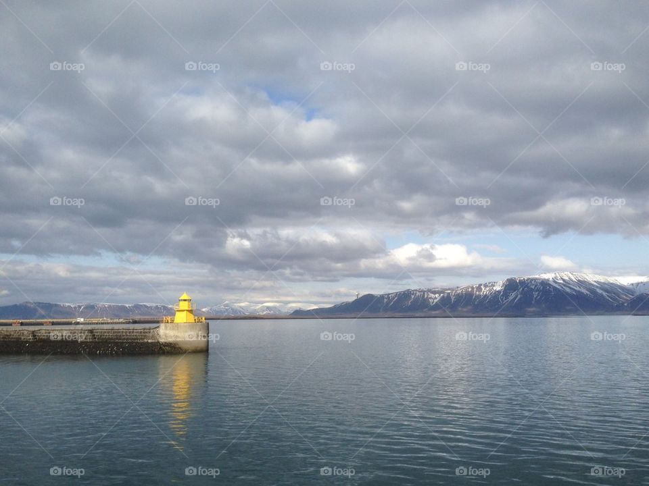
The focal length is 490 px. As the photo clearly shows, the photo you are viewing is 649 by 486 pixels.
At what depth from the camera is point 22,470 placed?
23672 mm

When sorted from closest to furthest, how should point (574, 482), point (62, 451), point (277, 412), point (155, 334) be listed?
1. point (574, 482)
2. point (62, 451)
3. point (277, 412)
4. point (155, 334)

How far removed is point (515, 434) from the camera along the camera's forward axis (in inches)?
1185

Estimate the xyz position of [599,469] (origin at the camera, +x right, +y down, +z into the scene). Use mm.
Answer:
(13426, 11081, 23719)

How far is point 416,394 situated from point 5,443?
102 feet

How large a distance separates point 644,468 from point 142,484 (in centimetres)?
2396

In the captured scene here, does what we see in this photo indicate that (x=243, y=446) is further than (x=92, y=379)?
No

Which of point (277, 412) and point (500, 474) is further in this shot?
point (277, 412)

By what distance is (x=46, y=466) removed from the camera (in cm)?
2430

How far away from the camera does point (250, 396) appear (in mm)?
42719

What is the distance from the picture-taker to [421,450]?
26.8 metres

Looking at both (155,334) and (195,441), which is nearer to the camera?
(195,441)

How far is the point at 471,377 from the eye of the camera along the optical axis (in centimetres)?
5441

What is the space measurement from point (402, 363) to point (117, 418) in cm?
4437

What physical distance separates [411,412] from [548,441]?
401 inches

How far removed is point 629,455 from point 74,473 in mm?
28369

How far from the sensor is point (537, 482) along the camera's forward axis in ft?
71.5

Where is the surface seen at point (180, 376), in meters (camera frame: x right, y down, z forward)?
(-16.41, 15.18, 55.19)

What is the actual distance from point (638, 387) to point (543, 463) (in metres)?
30.0

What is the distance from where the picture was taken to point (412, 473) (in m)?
23.2

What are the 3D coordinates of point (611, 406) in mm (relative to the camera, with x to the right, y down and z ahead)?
(22962, 13063, 38844)

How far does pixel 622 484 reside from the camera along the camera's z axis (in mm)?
21703

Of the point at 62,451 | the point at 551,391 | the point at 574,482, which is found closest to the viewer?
the point at 574,482
